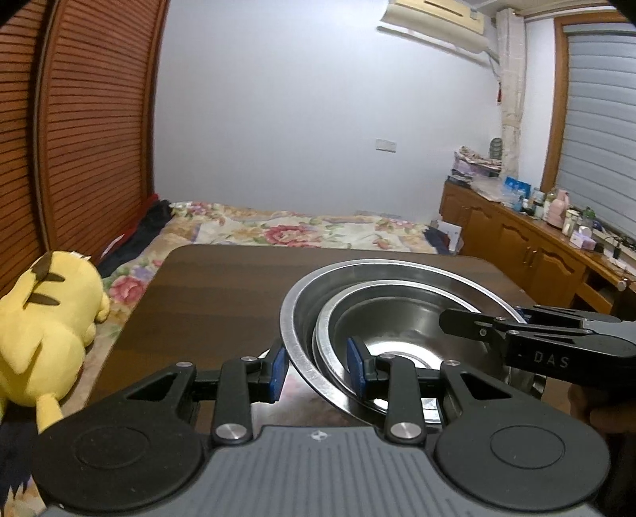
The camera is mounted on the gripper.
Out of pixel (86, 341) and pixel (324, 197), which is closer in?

pixel (86, 341)

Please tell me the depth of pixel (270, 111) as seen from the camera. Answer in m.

1.81m

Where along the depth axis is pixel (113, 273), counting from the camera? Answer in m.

0.72m

